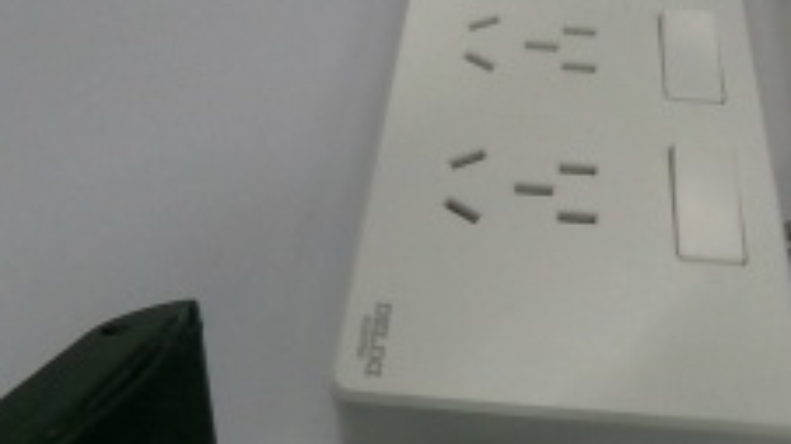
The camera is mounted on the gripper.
Q: If I add a logo on one half, which half makes it overlap the switch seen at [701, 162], left or right?
A: Right
Q: If this photo were mirrored left-to-right, would the power strip appear on the right or left of the switch?
A: Right
Q: Using screen coordinates where y increases downward, is the dy needed to move a cursor from the power strip to the switch negative or positive?
A: Negative
